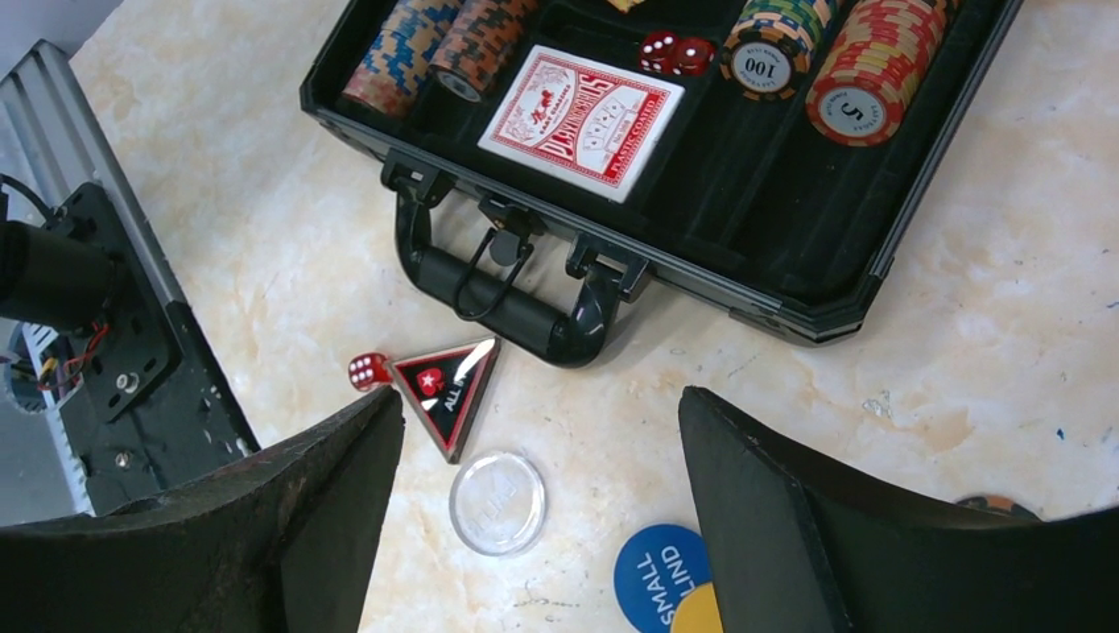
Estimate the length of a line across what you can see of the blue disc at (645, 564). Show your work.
True size ≈ 3.3 cm
Opposite edges: (623, 546), (685, 597)
Apparent size = √((685 − 623)² + (597 − 546)²) = 80 px
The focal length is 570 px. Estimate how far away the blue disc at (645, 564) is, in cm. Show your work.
Distance from the camera = focal length × true size / apparent size = 570 × 3.3 / 80 = 23.5 cm
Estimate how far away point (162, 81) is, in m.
0.461
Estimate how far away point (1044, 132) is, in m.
0.241
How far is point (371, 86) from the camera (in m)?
0.316
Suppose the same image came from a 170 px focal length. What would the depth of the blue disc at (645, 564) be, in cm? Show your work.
Distance from the camera = focal length × true size / apparent size = 170 × 3.3 / 80 = 7.0 cm
